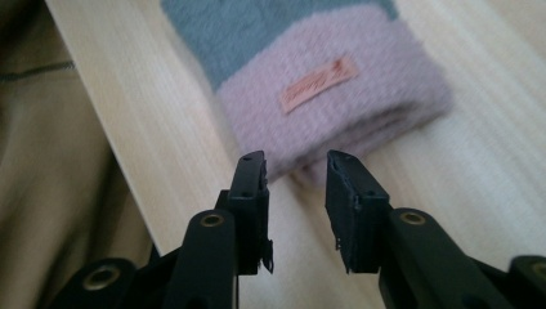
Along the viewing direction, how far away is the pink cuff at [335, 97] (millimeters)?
110
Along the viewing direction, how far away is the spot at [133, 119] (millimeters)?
169
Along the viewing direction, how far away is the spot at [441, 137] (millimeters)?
136
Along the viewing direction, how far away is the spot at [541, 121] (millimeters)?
128
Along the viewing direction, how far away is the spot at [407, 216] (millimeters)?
69
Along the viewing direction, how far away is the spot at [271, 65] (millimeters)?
125
